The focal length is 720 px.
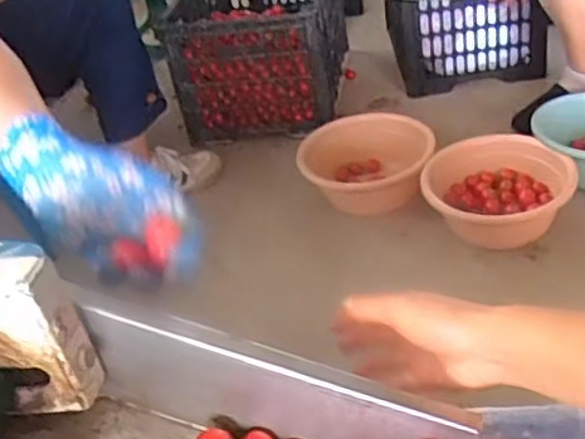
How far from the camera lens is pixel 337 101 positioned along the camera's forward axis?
163.6 cm

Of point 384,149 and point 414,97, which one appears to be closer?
point 384,149

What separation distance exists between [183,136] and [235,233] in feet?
1.381

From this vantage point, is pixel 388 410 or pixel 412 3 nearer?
pixel 388 410

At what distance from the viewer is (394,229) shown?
1.284 m

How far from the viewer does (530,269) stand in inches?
46.83

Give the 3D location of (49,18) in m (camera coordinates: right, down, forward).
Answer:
(-0.422, -0.354, 1.328)

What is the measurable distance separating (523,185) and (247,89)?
0.641 meters

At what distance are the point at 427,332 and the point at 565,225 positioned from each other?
0.789 metres

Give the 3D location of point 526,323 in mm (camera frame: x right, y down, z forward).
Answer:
(153, 68, 450)

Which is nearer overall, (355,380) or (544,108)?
(355,380)

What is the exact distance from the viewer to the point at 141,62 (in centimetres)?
140.1

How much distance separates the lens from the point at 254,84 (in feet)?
5.143

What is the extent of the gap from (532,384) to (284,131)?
1.244 meters

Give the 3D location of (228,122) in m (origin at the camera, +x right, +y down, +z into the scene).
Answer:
(-0.138, -0.216, 1.629)

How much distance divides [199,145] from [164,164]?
0.220m

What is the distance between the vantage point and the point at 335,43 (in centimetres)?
158.3

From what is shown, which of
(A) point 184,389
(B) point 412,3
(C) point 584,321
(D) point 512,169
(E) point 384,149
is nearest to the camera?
(C) point 584,321

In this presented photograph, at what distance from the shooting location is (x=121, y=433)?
0.495 meters

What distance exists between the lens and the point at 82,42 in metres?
1.360

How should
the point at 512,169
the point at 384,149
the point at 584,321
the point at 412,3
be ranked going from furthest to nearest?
the point at 412,3 > the point at 384,149 > the point at 512,169 > the point at 584,321

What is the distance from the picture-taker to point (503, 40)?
1646 mm

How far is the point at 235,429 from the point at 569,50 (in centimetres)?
139.7
